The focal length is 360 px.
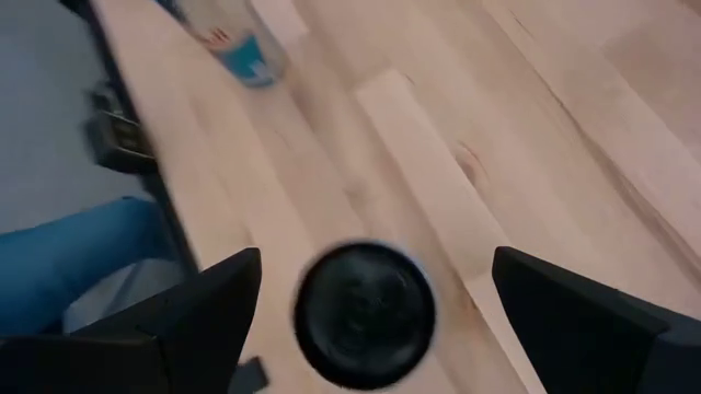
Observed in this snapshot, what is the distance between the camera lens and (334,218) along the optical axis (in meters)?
0.301

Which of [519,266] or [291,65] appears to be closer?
[519,266]

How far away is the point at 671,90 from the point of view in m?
0.258

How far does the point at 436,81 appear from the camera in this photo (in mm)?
301

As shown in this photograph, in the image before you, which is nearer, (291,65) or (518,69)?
(518,69)

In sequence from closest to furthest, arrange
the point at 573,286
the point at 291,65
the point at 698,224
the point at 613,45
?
the point at 573,286 → the point at 698,224 → the point at 613,45 → the point at 291,65

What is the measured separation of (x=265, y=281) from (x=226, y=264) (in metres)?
0.225

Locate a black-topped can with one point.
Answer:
[364, 313]

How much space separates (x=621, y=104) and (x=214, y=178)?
1.127 ft

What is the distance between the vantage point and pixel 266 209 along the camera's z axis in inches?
12.54

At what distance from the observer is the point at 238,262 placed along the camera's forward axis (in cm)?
9.3

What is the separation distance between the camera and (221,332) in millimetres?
81

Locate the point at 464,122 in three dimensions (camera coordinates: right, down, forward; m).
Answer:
(0.095, -0.064, 0.289)

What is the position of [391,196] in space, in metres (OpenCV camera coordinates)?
(0.036, -0.004, 0.293)

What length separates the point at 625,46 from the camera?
0.886 ft

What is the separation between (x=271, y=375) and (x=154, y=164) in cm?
22.6

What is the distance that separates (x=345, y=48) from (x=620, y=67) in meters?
0.221

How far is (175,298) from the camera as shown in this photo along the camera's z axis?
7.2 cm
